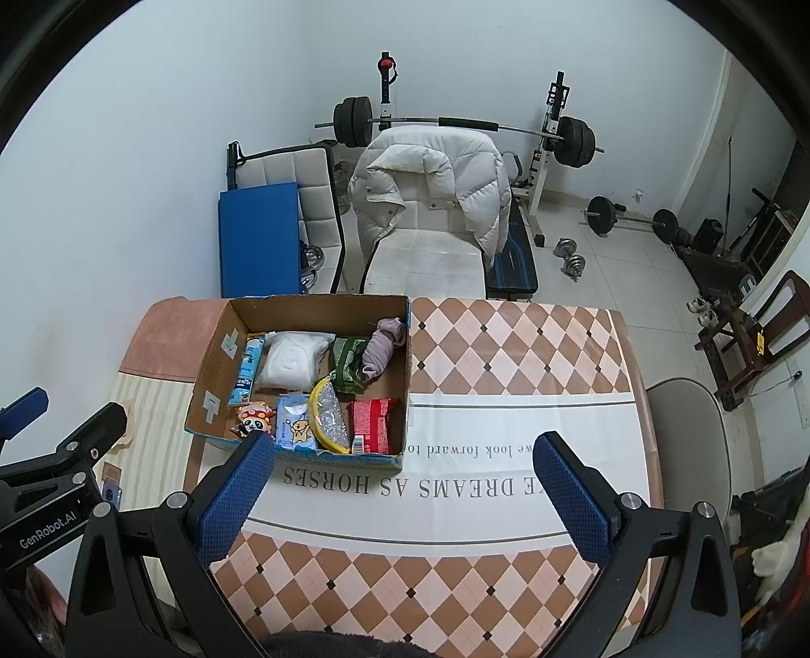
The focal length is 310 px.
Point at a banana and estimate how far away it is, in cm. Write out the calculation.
Position in the image: (317, 420)
Edges: (308, 423), (342, 413)
Apparent span = sqrt((342 - 308)^2 + (423 - 413)^2) = 35 px
Real span: about 5.2 cm
Distance from the camera = focal length * real span / apparent span = 310 * 5.2 / 35 = 46.1 cm
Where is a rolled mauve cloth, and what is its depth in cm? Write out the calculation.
Position in the image: (382, 347)
Edges: (367, 381), (398, 318)
Apparent span = sqrt((398 - 367)^2 + (381 - 318)^2) = 70 px
Real span: about 11.1 cm
Distance from the camera = focal length * real span / apparent span = 310 * 11.1 / 70 = 49.2 cm
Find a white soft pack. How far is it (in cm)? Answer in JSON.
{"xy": [291, 360], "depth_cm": 48.3}
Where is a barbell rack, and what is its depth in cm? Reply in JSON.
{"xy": [455, 123], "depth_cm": 138.4}
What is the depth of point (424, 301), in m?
0.609
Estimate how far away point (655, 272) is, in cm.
167.6
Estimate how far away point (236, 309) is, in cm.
51.0
